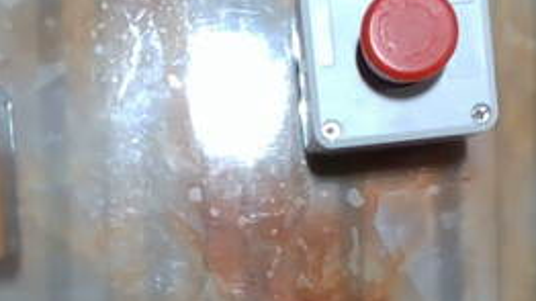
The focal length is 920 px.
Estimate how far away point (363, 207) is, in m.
0.429
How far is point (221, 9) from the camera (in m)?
0.428
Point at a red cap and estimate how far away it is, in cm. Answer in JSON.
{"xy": [410, 23], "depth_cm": 33.1}
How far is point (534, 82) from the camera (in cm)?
42.8
